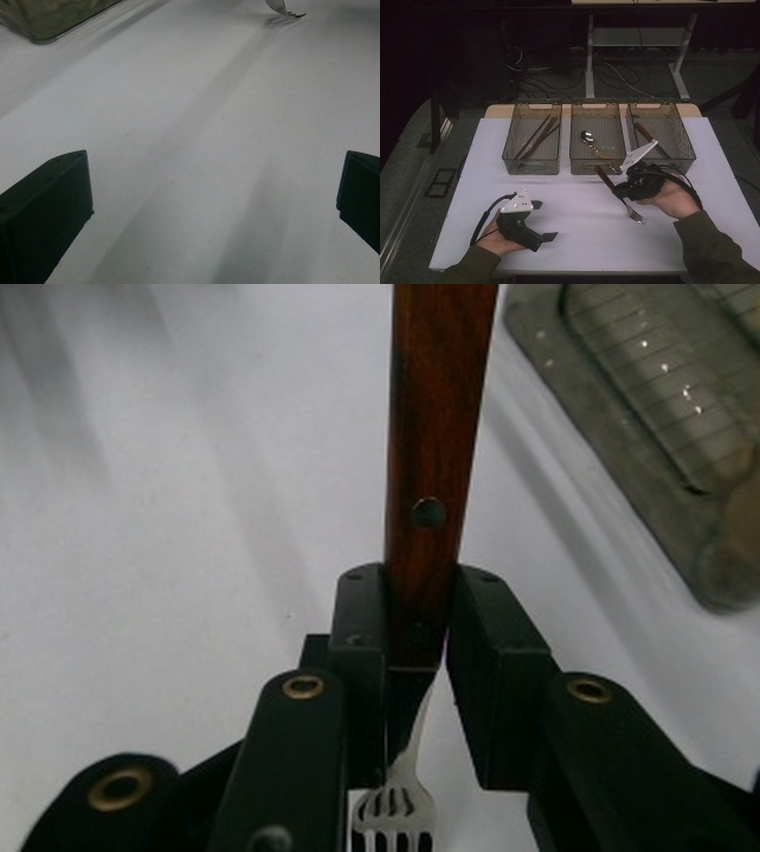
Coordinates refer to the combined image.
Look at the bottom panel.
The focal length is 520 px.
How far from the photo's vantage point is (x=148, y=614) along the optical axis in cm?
18.4

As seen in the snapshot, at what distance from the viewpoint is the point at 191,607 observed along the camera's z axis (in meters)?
0.185

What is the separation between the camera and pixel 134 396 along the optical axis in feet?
0.702

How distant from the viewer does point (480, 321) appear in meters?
0.073

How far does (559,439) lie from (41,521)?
8.02 inches

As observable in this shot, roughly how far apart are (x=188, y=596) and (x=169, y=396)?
0.293 feet

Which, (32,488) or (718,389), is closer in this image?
(718,389)

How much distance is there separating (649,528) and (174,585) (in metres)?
0.172

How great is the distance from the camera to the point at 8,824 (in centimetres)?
16.4

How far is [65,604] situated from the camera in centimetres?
18.7

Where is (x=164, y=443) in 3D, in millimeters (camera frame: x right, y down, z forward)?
(-87, -51, 206)

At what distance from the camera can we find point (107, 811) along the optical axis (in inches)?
2.05

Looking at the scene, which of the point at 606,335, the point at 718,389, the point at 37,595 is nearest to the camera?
the point at 718,389

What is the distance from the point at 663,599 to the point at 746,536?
0.039 metres

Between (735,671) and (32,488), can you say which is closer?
(735,671)

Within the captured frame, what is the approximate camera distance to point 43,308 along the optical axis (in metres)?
0.231

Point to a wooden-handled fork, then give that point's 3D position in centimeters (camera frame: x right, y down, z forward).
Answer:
(438, 462), at (0.9, -1.7, 8.4)

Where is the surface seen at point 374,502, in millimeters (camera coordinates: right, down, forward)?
(-2, -25, 195)
